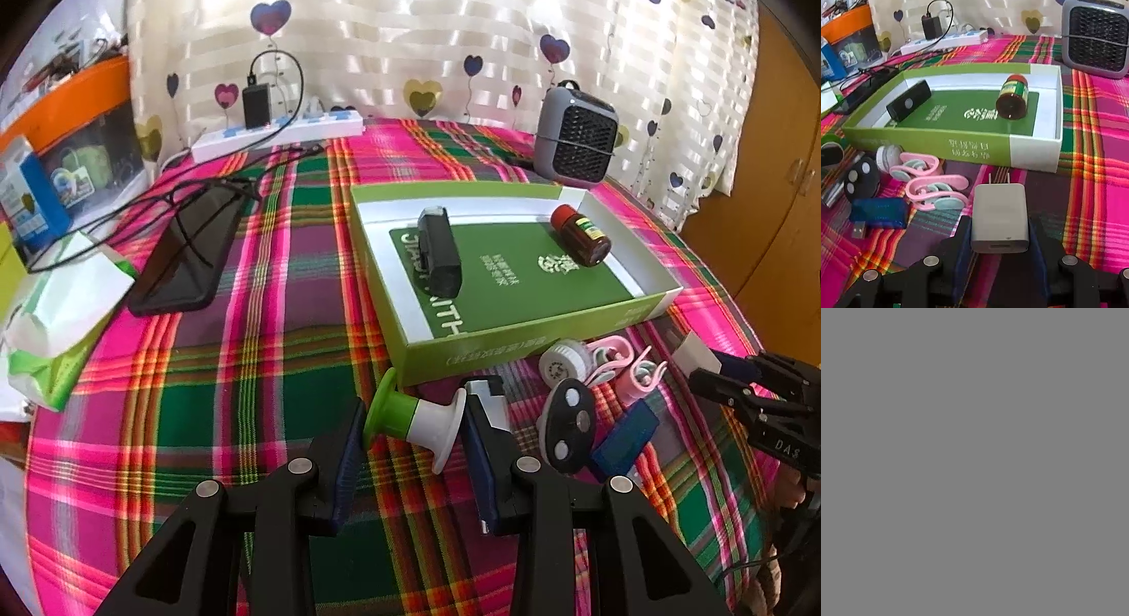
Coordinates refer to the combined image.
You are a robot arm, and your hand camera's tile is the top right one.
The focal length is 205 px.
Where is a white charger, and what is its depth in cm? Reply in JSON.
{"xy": [999, 217], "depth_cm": 11.3}
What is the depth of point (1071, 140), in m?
0.186
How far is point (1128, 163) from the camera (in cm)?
16.1
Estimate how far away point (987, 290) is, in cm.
11.0
